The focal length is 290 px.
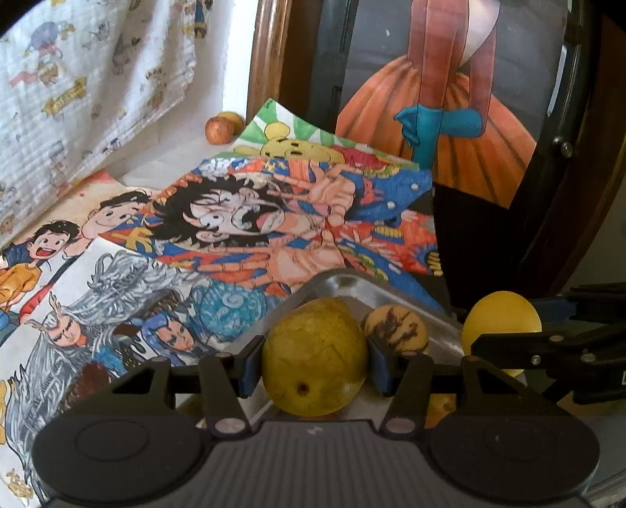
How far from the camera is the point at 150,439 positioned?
1.89 inches

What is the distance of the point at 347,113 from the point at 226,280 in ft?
2.285

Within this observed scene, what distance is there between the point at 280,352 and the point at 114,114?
1.407 feet

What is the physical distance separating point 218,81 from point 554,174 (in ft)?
3.231

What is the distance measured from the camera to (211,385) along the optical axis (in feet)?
0.265

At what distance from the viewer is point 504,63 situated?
0.509 meters

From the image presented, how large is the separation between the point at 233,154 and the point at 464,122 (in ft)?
2.052

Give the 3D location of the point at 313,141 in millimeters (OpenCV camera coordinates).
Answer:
(-6, -282, 584)

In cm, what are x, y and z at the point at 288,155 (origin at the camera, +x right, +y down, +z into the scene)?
(-5.1, -22.2, 52.2)

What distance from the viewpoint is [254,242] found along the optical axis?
0.985 feet

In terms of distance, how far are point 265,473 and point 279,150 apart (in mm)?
569

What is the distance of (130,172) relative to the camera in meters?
0.399

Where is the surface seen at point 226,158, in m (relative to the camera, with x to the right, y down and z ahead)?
(-0.161, -0.204, 0.478)

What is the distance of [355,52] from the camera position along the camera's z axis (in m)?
0.622

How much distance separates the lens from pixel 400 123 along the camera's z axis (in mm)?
719

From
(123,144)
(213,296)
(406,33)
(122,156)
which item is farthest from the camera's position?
(406,33)

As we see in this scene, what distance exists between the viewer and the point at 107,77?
9.92 inches

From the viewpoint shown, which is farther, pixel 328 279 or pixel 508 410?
pixel 328 279

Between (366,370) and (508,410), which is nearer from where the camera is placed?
(508,410)

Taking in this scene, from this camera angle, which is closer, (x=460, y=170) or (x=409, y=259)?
(x=409, y=259)

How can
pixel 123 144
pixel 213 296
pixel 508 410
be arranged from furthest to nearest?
pixel 123 144
pixel 213 296
pixel 508 410

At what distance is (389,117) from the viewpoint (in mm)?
719

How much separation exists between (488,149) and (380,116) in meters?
0.334
